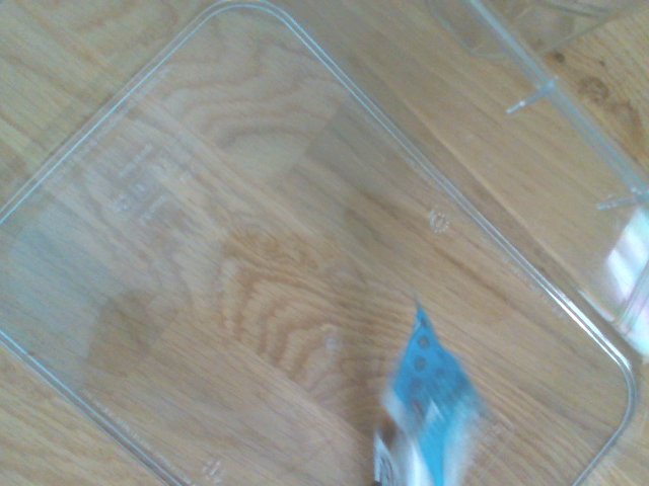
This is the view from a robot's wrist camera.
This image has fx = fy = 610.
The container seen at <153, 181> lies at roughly 0.225 m from the camera.
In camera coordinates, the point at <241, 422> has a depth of 0.232 m.
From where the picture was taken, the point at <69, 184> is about 0.220 m away.
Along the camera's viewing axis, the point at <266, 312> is 0.233 m out.
